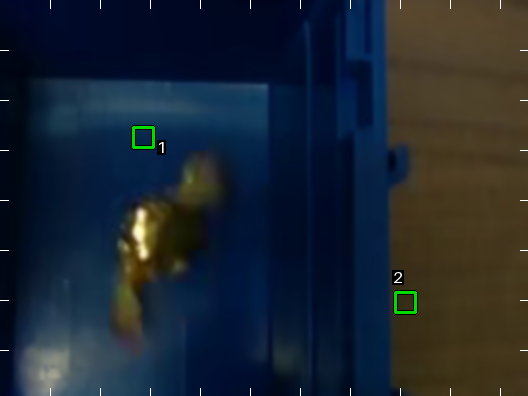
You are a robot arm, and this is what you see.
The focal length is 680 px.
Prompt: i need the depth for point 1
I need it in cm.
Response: 22.1 cm.

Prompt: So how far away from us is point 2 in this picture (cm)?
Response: 23.1 cm.

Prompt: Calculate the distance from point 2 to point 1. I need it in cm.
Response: 10.1 cm.

